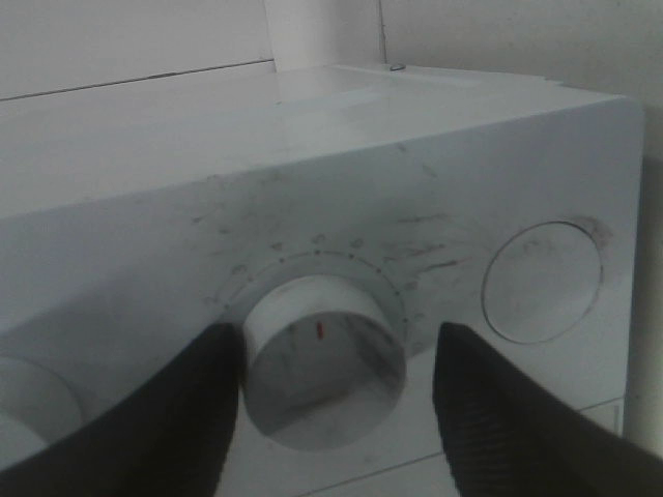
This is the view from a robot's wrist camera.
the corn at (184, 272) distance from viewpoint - not in this picture
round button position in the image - (541, 280)
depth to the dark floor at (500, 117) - not in frame
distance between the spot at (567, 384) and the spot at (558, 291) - 3.2 cm
